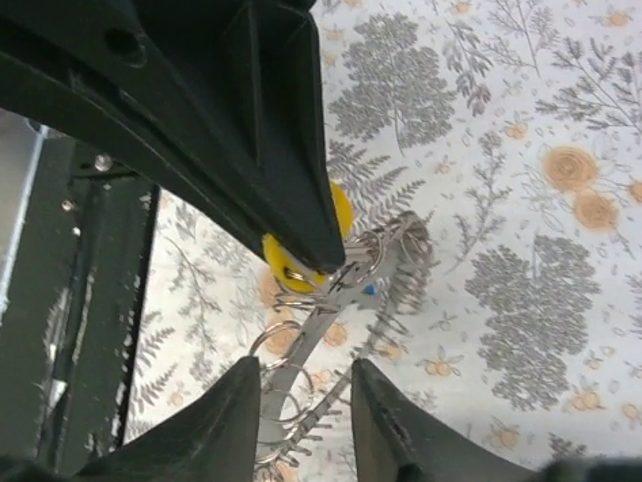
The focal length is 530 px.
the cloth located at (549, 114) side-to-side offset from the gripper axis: right 19.4 centimetres
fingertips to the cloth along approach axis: 31.0 centimetres
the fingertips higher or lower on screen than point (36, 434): higher
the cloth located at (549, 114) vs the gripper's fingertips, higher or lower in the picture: higher
